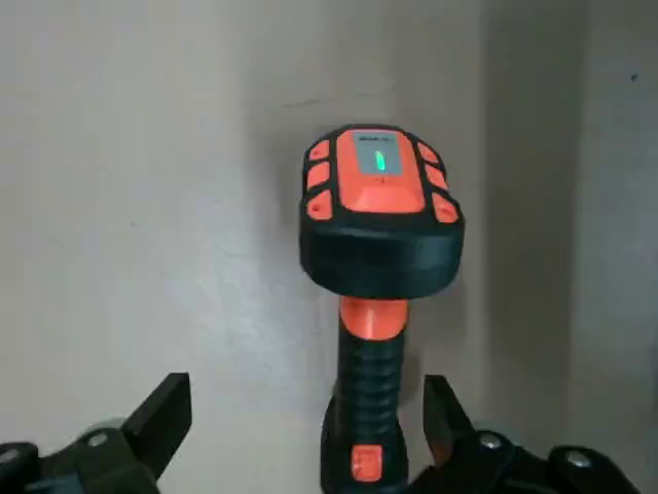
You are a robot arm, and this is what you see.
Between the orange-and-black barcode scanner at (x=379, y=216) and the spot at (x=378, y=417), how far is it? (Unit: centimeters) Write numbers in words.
ten centimetres
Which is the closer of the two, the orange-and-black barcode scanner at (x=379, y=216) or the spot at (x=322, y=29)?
the orange-and-black barcode scanner at (x=379, y=216)
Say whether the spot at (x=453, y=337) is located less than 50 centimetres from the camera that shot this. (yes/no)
yes
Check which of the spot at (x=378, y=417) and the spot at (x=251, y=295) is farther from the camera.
the spot at (x=251, y=295)
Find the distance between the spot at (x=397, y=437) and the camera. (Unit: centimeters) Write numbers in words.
twenty-one centimetres
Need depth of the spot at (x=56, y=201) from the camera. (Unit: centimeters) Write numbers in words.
twenty-four centimetres
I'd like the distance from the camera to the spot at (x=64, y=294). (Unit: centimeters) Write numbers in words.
twenty-five centimetres
